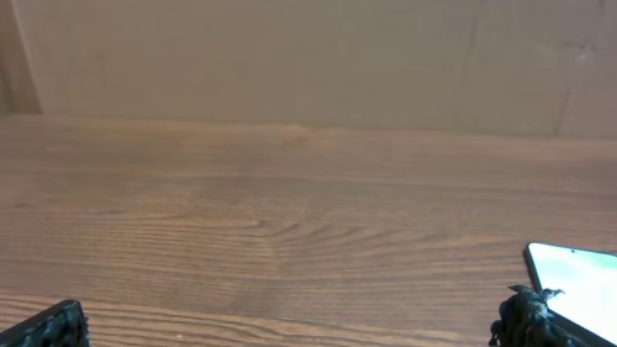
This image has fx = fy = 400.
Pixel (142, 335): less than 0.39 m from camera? Yes
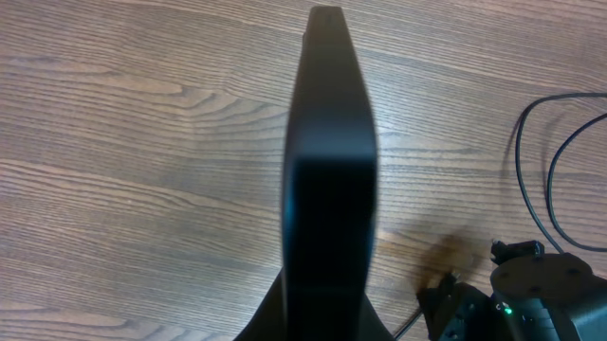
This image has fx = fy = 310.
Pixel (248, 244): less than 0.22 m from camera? No
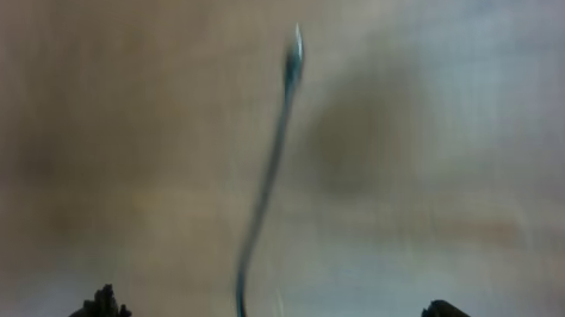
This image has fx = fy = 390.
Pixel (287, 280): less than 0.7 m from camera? Yes
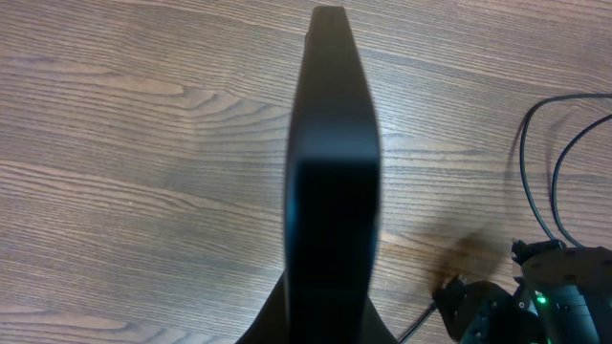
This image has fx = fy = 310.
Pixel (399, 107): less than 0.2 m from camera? No
